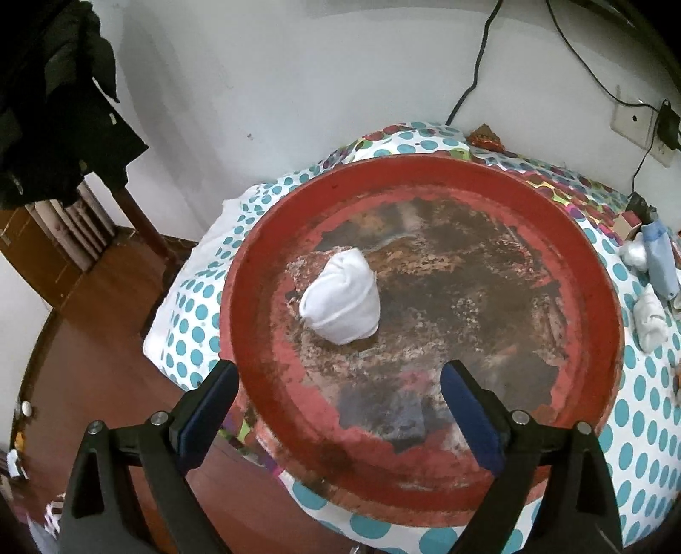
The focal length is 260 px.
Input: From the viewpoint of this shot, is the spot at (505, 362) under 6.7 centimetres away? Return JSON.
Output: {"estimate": false}
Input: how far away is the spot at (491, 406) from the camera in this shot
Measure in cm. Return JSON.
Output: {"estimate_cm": 7}
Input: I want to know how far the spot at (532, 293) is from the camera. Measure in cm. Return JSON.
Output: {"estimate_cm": 18}
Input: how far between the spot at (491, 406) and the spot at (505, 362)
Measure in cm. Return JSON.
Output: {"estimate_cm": 11}
